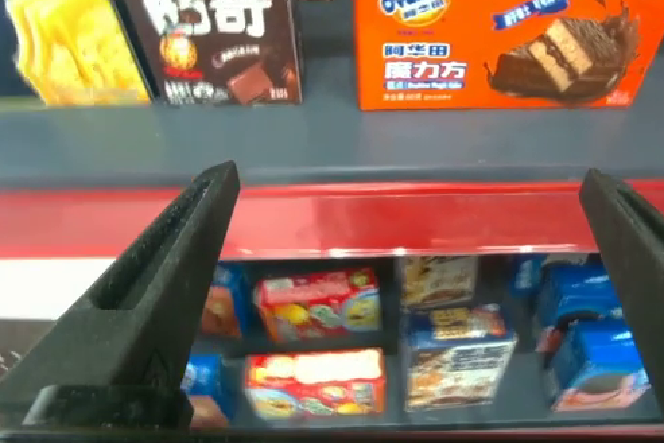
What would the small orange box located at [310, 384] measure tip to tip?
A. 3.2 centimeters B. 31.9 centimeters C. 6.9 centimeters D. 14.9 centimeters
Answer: D. 14.9 centimeters
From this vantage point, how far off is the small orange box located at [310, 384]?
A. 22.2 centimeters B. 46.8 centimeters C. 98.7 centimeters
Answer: B. 46.8 centimeters
